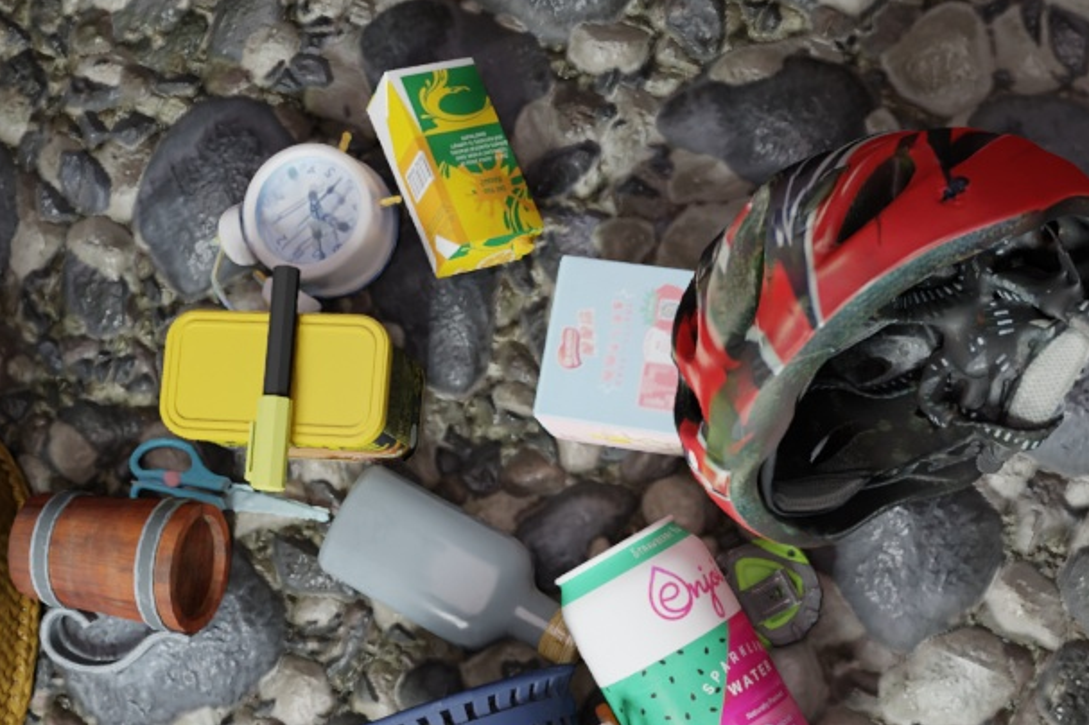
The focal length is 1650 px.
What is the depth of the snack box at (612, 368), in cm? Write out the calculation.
Edges: (625, 262), (602, 446)
Physical size across the line of sight ≈ 10.5 cm
Size in pixels = √((625 - 602)² + (446 - 262)²) = 185 px
Depth = focal length · physical size / size in pixels = 1650 · 10.5 / 185 = 93.6 cm
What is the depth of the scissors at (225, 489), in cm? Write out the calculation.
Edges: (131, 478), (329, 510)
Physical size across the line of sight ≈ 12.4 cm
Size in pixels = √((329 - 131)² + (510 - 478)²) = 201 px
Depth = focal length · physical size / size in pixels = 1650 · 12.4 / 201 = 101.8 cm
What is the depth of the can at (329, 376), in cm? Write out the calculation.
Edges: (160, 381), (421, 388)
Physical size across the line of sight ≈ 15.2 cm
Size in pixels = √((421 - 160)² + (388 - 381)²) = 261 px
Depth = focal length · physical size / size in pixels = 1650 · 15.2 / 261 = 96.1 cm
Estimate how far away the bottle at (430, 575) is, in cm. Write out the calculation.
Edges: (333, 515), (572, 645)
Physical size across the line of sight ≈ 15.9 cm
Size in pixels = √((572 - 333)² + (645 - 515)²) = 272 px
Depth = focal length · physical size / size in pixels = 1650 · 15.9 / 272 = 96.5 cm
